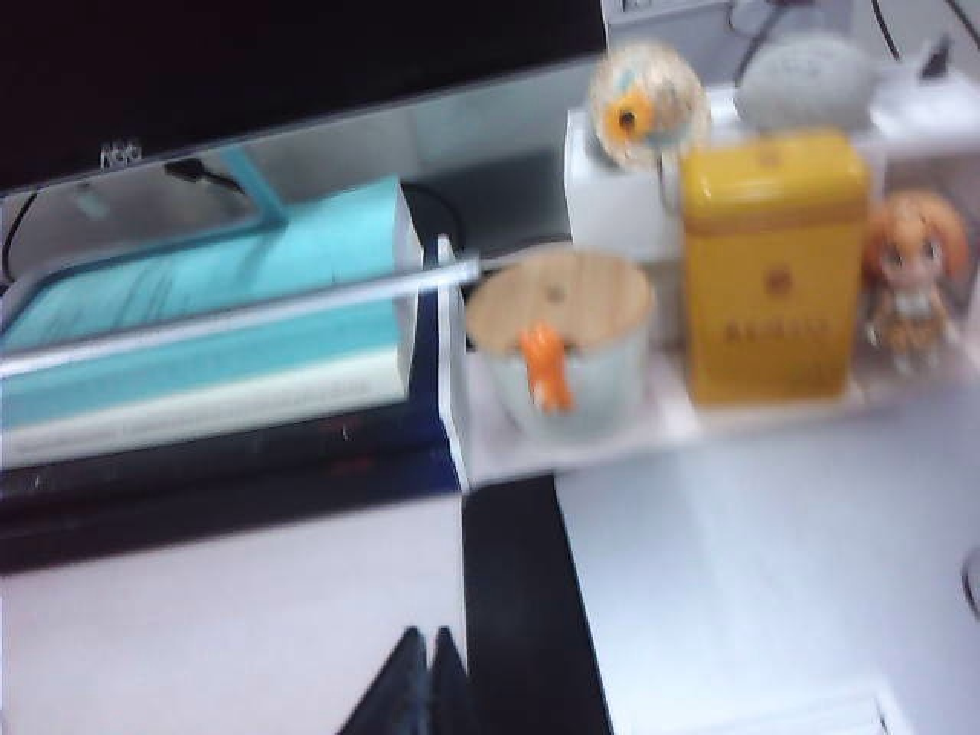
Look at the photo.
1. Would moving the gripper 40 centimeters in its pointing direction leave it still before the lidded white mug?
no
2. In this wrist-cam shot, is the lidded white mug right of the fingers?
yes
